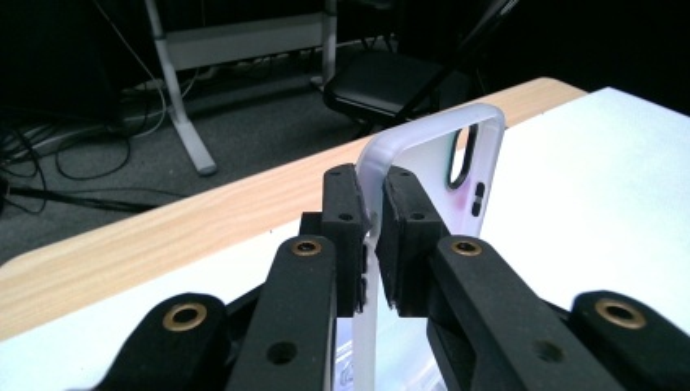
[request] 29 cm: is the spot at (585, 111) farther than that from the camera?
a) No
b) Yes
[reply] b
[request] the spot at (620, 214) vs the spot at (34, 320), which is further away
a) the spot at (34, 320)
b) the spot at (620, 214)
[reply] b
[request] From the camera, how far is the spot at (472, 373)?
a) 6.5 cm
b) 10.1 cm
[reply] a
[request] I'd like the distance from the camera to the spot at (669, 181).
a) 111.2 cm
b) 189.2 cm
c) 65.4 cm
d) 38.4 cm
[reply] d
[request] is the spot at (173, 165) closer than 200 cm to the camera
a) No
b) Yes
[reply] b
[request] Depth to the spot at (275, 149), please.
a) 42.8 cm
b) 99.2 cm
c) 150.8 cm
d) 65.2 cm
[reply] c
